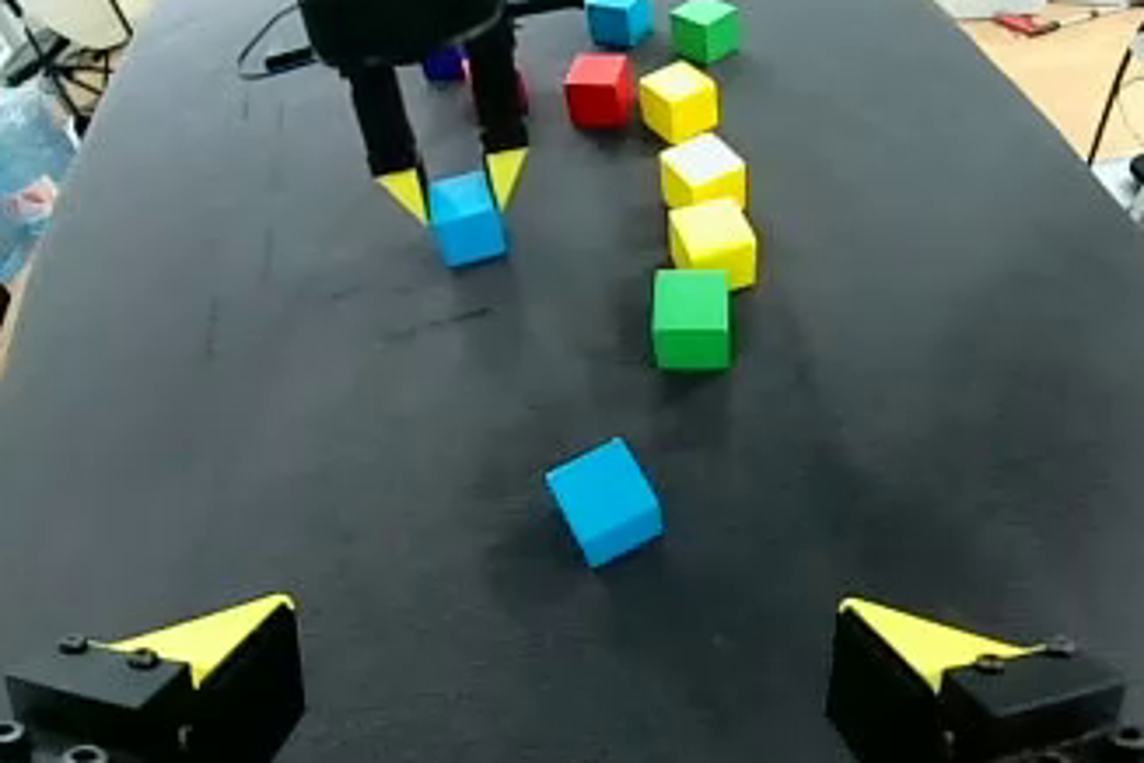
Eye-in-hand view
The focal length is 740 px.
The span of the lone blue cube at [599, 502] from edge to edge is 1.2 in.
The lone blue cube at [599, 502] is at a depth of 9.8 in.
